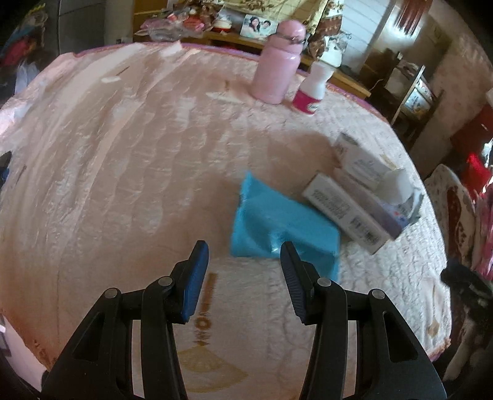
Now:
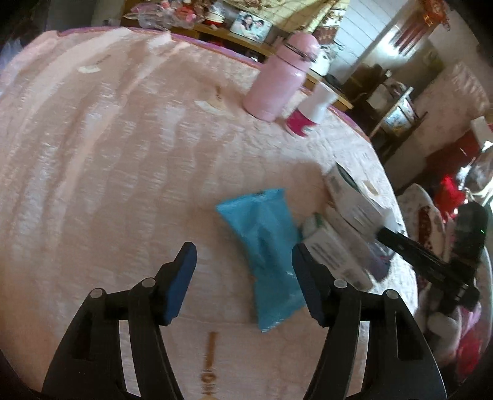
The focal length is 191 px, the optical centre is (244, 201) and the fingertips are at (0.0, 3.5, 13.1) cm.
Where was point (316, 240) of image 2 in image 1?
[317, 187]
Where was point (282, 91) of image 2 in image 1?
[280, 75]
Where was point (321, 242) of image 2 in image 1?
[322, 188]
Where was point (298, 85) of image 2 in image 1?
[294, 68]
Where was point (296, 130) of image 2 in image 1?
[302, 108]
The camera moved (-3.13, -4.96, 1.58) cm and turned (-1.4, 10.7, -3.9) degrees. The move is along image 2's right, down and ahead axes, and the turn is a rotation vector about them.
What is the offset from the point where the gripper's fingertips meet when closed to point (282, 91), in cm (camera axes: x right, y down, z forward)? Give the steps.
Same point in image 1: (280, 75)
Lens distortion: too large to triangulate
Estimated depth ≈ 25.0 cm
Right of the camera ≈ 5.8 cm
Down from the camera ≈ -16.7 cm
Offset = (right, down, depth) - fingertips = (5.8, -16.7, 25.0) - (0.0, 3.5, 13.1) = (5.8, -20.2, 11.9) cm
Is that point where the fingertips would close? no
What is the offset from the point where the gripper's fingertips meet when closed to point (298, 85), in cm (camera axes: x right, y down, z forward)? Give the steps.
Same point in image 1: (294, 68)
Lens distortion: too large to triangulate
Estimated depth ≈ 24.7 cm
Right of the camera ≈ 8.5 cm
Down from the camera ≈ -17.9 cm
Offset = (right, down, depth) - fingertips = (8.5, -17.9, 24.7) - (0.0, 3.5, 13.1) = (8.5, -21.4, 11.6) cm
Is that point where the fingertips would close? no
